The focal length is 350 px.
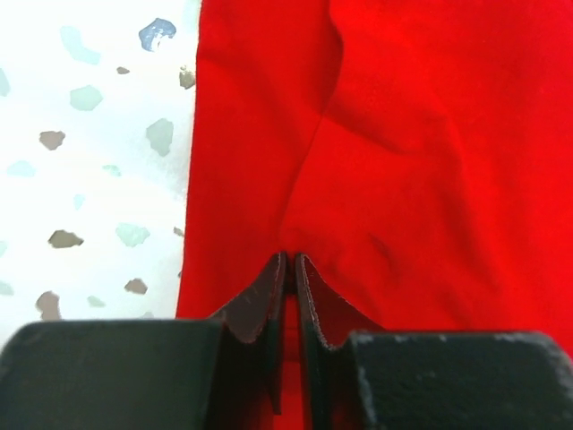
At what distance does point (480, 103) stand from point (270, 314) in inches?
4.51

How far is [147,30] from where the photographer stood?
0.471 ft

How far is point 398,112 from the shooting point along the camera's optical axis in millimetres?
133

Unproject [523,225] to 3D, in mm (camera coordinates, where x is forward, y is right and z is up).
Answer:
(144, 95, -2)

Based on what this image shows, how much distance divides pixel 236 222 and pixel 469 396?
13.1 centimetres

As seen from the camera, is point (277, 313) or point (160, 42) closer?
point (277, 313)

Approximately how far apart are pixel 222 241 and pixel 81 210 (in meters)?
0.07

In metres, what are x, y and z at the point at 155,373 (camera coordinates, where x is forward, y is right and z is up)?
(0.031, -0.012, -0.014)

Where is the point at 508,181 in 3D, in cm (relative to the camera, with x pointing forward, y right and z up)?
(14.0, 8.6, 1.6)

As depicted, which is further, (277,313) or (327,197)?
(327,197)

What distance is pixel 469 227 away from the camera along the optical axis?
0.463 ft

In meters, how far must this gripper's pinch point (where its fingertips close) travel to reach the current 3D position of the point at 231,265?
0.03

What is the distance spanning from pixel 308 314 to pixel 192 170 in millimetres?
92

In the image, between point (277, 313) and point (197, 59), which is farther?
point (197, 59)

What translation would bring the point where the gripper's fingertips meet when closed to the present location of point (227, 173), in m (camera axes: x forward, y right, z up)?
(0.001, -0.027, 0.038)

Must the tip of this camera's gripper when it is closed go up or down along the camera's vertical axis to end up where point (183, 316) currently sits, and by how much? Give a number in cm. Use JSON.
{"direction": "down", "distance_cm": 2.7}

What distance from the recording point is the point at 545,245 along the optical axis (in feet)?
0.48

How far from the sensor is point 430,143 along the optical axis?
13.7 cm

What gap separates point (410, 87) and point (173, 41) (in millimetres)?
98

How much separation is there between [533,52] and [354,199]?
0.275 ft

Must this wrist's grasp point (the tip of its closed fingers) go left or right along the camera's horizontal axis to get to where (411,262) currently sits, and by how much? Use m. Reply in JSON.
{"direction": "right", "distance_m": 0.050}

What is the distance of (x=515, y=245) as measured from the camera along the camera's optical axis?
5.74 inches

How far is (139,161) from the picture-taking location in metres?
0.15

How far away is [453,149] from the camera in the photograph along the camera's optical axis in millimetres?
135

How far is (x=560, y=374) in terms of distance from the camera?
0.106 ft
